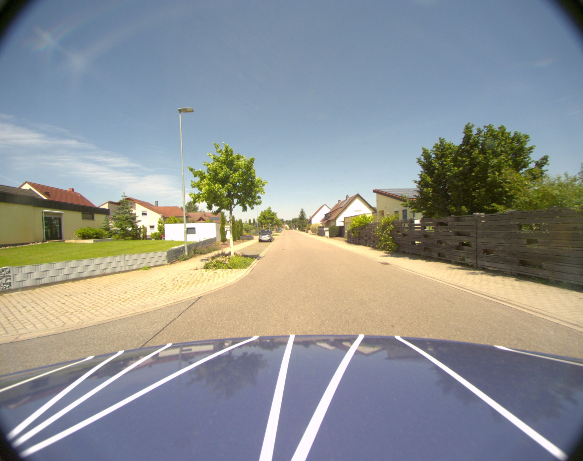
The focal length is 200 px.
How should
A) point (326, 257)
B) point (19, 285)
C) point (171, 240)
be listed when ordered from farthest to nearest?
1. point (171, 240)
2. point (326, 257)
3. point (19, 285)

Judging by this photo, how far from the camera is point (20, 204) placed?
13443 millimetres

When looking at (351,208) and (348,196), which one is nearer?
(351,208)

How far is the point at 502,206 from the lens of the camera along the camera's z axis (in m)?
6.76

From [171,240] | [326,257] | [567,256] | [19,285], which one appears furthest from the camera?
[171,240]

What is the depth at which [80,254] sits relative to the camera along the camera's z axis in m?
12.0

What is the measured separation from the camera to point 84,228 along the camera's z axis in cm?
1927

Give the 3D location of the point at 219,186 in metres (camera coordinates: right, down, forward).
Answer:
(-3.22, -2.03, 9.03)

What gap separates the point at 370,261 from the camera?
33.3 ft

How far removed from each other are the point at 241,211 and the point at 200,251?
192 inches

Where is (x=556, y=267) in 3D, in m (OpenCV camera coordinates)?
(6.26, 0.84, 4.86)

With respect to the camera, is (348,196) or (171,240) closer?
(171,240)

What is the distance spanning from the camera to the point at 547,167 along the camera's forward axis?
21.6ft

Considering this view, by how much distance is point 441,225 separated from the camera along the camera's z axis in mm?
8454

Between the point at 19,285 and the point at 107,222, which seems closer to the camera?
the point at 19,285

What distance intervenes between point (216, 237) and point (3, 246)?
16280 millimetres

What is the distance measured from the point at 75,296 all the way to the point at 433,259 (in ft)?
41.8

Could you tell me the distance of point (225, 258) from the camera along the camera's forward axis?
1021cm

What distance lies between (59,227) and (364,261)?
78.7 feet

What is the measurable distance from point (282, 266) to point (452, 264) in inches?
268

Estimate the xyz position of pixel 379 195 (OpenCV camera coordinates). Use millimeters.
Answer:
(9727, -4187, 22942)

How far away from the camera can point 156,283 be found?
22.7ft

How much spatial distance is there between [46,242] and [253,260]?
1658 centimetres
